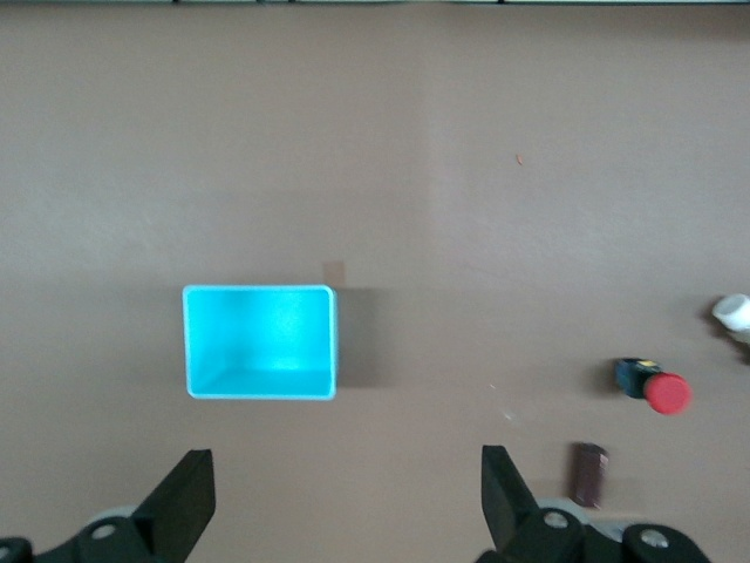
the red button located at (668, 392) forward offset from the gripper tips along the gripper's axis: 0.246 meters
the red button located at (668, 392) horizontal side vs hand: right
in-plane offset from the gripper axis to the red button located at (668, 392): right 0.276 meters, down 0.057 meters
